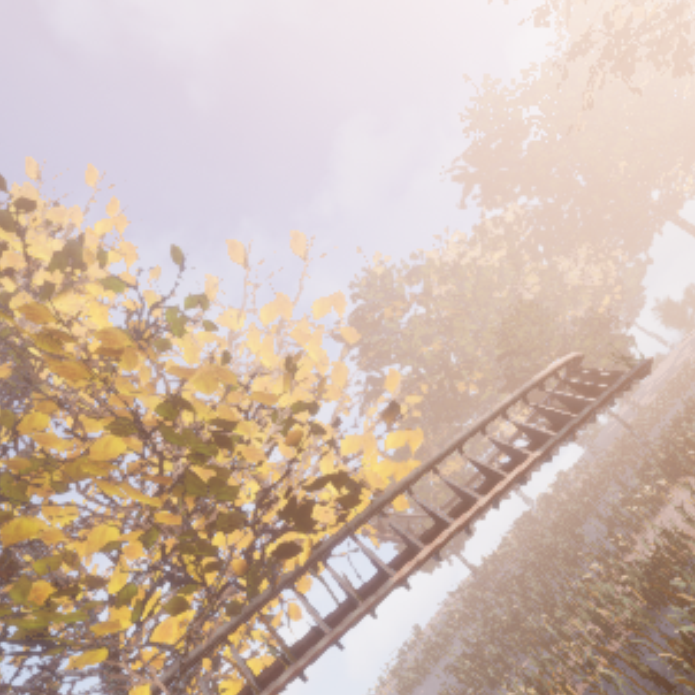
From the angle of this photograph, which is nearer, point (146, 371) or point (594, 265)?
point (146, 371)

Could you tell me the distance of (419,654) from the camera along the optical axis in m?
55.7

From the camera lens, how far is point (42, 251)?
18681mm

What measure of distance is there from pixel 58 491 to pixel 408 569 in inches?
285

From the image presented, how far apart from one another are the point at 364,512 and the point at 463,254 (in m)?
48.6

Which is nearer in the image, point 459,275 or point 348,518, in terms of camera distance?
point 348,518

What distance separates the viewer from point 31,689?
13.9 metres

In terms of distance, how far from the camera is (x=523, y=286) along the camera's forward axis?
57.6 meters

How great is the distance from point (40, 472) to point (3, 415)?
1124mm

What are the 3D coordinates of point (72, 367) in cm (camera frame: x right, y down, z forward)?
(-390, 28, 1086)

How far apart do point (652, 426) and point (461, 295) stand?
17.2 m

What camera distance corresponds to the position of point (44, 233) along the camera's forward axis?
66.4 ft

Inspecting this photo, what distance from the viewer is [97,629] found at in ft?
40.3

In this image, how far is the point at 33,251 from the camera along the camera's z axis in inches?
736

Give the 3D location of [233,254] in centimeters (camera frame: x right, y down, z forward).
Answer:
(-254, -212, 1703)

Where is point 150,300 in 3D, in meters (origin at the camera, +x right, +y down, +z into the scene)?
(-3.58, -0.87, 13.87)

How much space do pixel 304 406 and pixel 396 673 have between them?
175 feet

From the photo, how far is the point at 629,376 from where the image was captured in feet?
63.9

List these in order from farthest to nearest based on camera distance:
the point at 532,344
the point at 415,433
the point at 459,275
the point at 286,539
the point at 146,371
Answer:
the point at 459,275 > the point at 532,344 > the point at 415,433 > the point at 286,539 > the point at 146,371

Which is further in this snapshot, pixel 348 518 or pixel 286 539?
pixel 348 518

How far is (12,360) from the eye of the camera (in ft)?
60.1

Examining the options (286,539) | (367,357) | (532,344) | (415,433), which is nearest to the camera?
(286,539)

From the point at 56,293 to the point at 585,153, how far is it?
180ft
